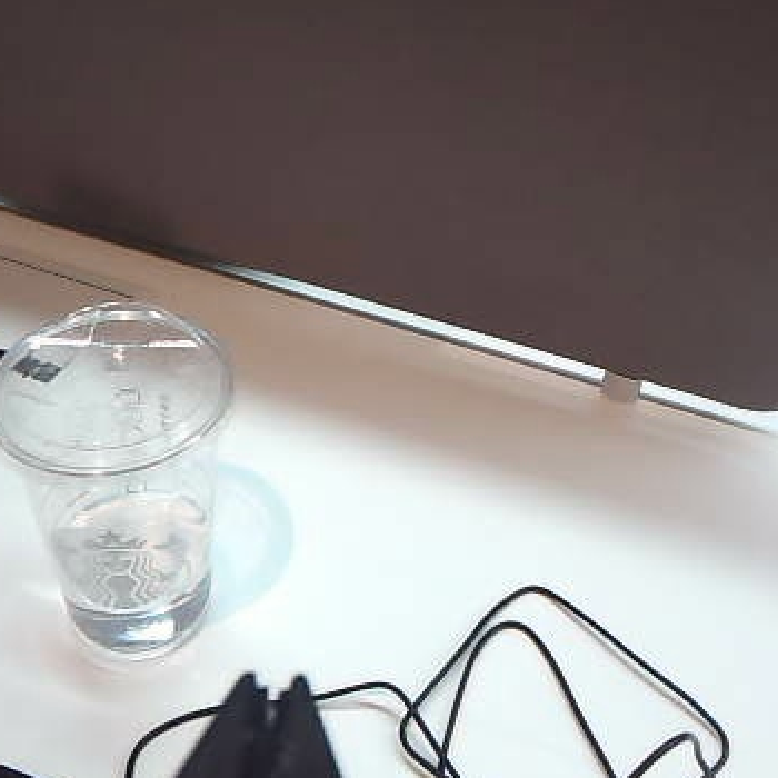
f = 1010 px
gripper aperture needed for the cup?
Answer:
7.7 cm
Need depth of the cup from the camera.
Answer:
38.7 cm
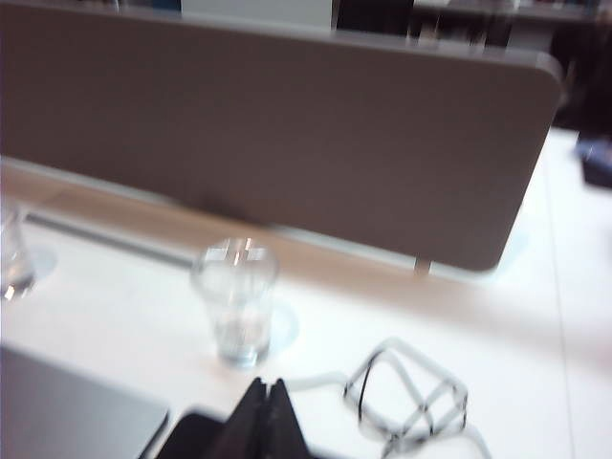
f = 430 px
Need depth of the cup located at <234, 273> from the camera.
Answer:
46.6 cm
